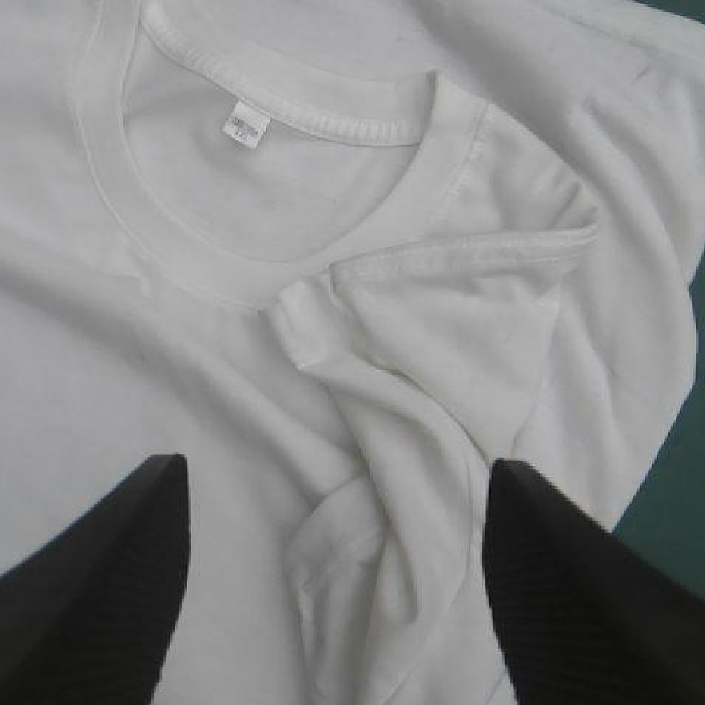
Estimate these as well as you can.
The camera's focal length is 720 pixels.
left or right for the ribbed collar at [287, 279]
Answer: left
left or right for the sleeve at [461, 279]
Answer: right
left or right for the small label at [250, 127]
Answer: left
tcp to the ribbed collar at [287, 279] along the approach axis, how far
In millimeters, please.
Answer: 195 mm
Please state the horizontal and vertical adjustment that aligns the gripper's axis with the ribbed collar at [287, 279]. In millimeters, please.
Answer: 20 mm to the left and 22 mm down
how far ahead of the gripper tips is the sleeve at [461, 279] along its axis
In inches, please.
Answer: 6.4 in
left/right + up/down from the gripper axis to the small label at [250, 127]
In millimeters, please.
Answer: 36 mm to the left and 40 mm up
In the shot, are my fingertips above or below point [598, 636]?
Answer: above
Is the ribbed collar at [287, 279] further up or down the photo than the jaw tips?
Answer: up
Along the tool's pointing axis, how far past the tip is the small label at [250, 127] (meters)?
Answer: 0.218 m
